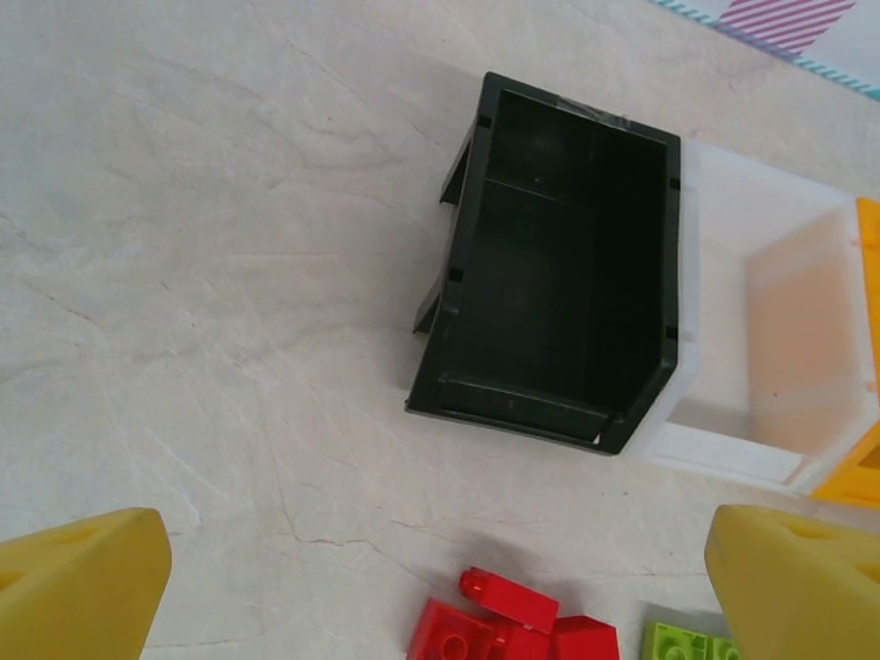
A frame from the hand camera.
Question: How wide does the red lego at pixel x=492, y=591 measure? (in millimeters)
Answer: Best guess: 15 mm.

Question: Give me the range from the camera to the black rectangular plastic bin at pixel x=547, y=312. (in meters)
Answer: Depth: 0.340 m.

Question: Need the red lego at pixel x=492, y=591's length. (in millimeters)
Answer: About 49 mm, I think.

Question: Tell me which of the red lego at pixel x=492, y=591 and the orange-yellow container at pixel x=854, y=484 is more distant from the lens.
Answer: My answer is the orange-yellow container.

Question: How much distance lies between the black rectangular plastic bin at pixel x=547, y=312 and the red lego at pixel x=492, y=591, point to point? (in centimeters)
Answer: Straight line: 16.6 cm.

